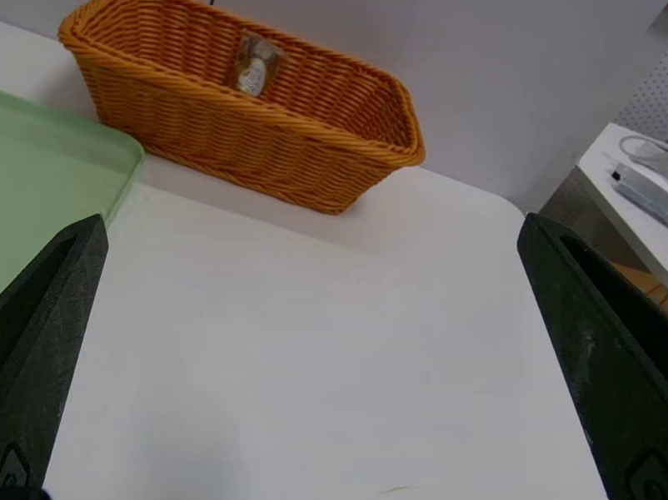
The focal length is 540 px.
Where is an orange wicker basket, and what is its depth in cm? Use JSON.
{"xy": [306, 144], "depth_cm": 41.4}
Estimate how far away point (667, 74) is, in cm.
113.5
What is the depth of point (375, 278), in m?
0.430
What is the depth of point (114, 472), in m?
0.249
